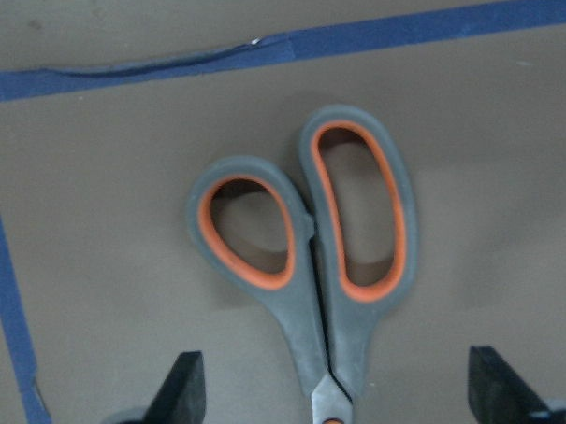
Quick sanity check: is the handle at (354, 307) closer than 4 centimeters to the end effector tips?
yes
